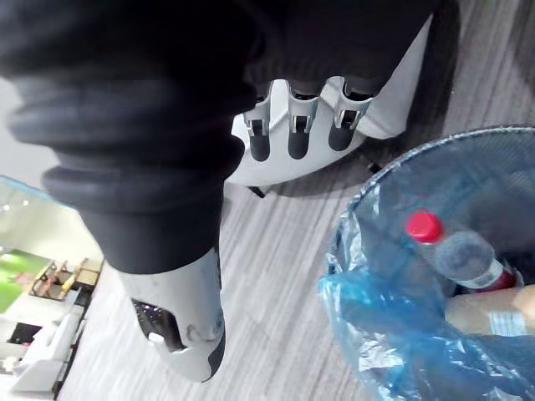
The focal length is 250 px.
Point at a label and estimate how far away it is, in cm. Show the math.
Pixel: (486, 280)
Endpoints: (466, 287), (502, 266)
Span in pixels = √((502 - 466)² + (287 - 266)²) = 42 px
Actual span ≈ 4.3 cm
Depth = focal length × actual span / span in pixels = 250 × 4.3 / 42 = 25.6 cm
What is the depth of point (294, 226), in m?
0.79
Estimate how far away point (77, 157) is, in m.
0.05
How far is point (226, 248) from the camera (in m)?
1.16
